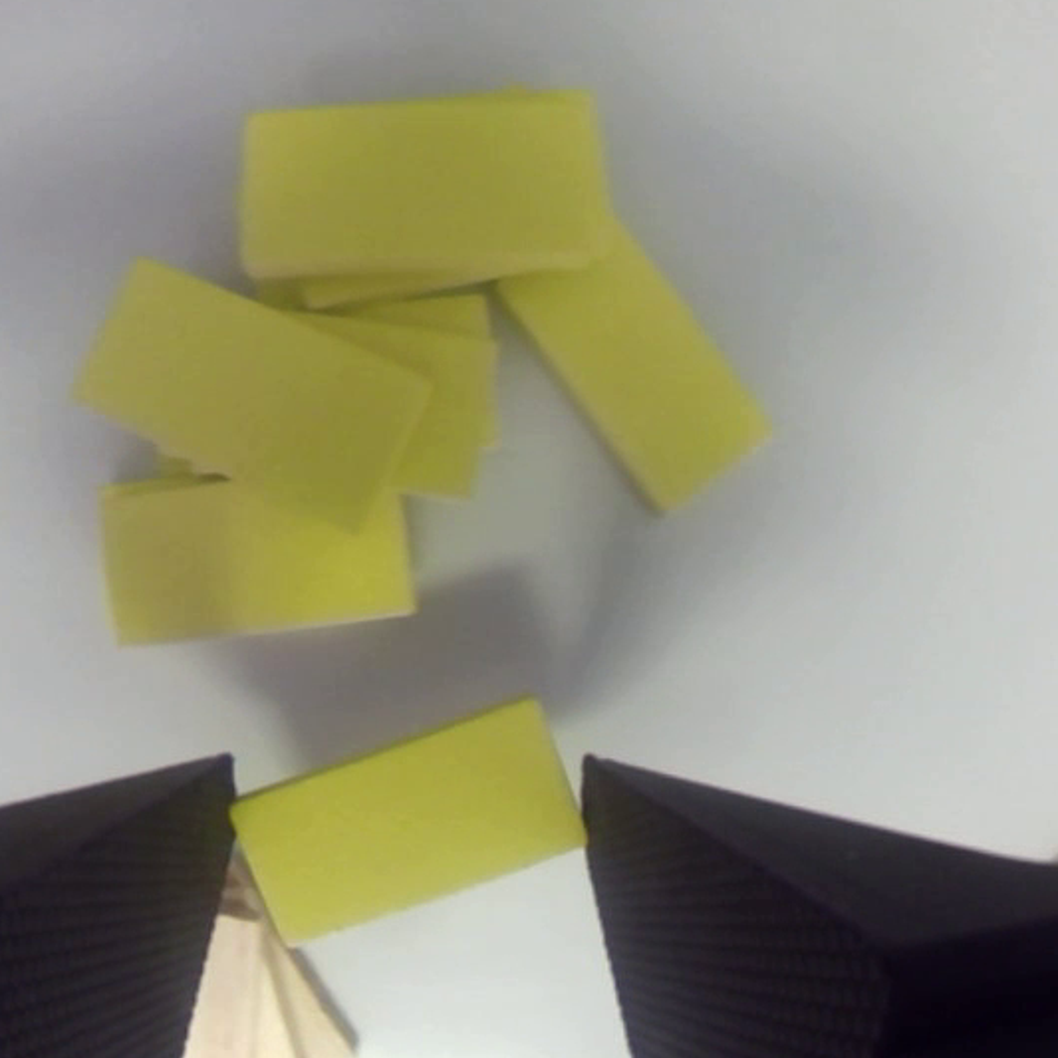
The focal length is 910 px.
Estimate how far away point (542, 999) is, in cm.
13.1
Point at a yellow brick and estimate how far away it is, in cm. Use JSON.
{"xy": [405, 826], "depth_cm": 13.0}
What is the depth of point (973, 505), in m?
0.129
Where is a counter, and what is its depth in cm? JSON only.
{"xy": [931, 274], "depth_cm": 12.9}
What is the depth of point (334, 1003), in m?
0.132
